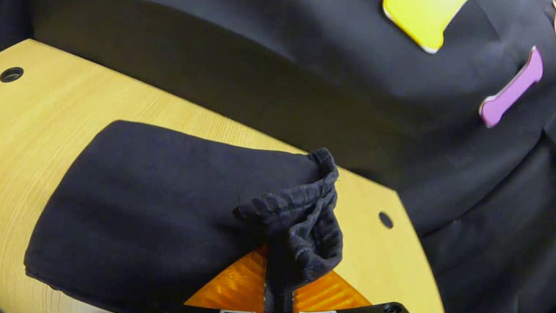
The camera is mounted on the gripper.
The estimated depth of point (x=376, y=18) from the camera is 28 centimetres.
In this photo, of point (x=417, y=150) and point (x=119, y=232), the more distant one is point (x=417, y=150).
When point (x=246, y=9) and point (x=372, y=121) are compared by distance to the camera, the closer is point (x=246, y=9).
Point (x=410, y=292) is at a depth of 34 centimetres.
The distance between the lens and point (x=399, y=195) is 62 centimetres.
